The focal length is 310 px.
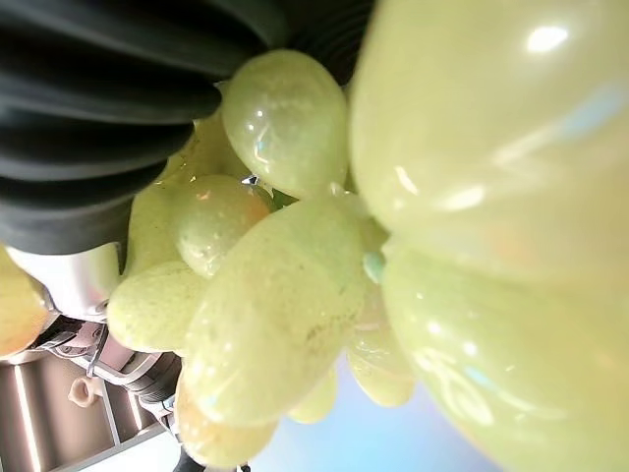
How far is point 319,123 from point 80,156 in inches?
1.69

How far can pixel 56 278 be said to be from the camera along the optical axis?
0.233 feet

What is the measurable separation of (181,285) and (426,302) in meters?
0.058

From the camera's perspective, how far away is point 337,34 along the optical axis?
0.197ft

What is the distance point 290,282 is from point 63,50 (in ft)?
0.160

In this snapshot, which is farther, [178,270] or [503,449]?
[178,270]

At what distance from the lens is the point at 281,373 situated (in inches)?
2.40

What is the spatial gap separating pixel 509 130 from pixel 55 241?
82 mm

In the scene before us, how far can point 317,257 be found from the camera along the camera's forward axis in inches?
2.41

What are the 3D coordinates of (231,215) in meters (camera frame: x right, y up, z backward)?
(-0.016, 0.009, -0.074)

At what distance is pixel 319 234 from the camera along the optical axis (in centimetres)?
6.3

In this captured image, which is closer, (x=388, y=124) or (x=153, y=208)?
(x=388, y=124)

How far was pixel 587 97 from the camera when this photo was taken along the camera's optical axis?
39 millimetres

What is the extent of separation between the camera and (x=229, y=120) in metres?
0.065

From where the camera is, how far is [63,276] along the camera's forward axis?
70 millimetres

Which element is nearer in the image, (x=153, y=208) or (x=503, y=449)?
(x=503, y=449)

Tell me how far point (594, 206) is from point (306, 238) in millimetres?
44

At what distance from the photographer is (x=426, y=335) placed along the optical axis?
54mm

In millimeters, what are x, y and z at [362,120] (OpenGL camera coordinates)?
(12, 26, -61)

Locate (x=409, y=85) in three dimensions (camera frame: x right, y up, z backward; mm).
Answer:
(18, 28, -52)

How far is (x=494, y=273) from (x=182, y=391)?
0.229 feet
